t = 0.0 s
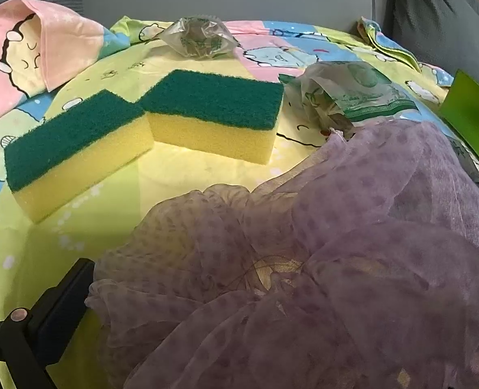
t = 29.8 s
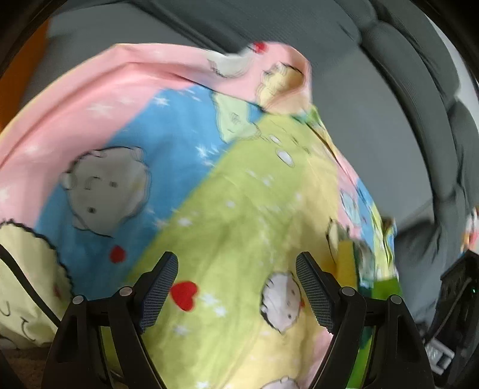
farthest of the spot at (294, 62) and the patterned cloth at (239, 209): The spot at (294, 62).
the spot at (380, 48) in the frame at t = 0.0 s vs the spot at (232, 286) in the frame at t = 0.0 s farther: The spot at (380, 48) in the frame at t = 0.0 s.
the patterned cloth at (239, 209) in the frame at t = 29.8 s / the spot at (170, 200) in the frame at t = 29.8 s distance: 2.9 in.
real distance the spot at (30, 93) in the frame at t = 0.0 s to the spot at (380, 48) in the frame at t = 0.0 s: 25.8 in.
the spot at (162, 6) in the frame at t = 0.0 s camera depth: 14.8 in.
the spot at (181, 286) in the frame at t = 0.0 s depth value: 3.5 in.
